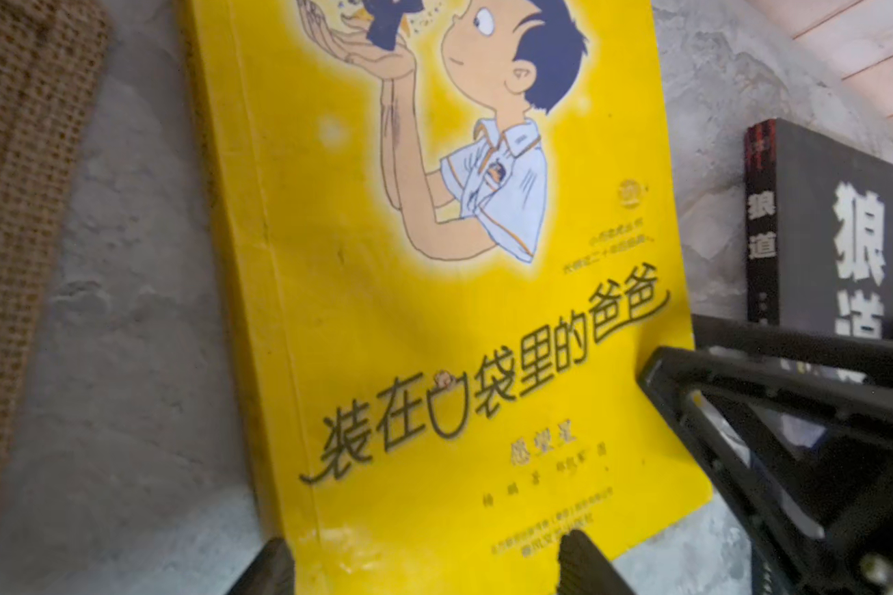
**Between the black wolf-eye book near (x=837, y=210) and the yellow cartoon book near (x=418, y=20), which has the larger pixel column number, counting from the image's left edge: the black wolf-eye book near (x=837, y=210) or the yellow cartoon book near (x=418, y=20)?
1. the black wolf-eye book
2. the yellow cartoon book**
1. the black wolf-eye book

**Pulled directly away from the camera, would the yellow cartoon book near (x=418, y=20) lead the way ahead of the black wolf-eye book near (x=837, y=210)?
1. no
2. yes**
1. no

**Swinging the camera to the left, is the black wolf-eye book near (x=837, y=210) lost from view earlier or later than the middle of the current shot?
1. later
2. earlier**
2. earlier

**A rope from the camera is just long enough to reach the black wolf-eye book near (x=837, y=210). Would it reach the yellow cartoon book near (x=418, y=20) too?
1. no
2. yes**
2. yes

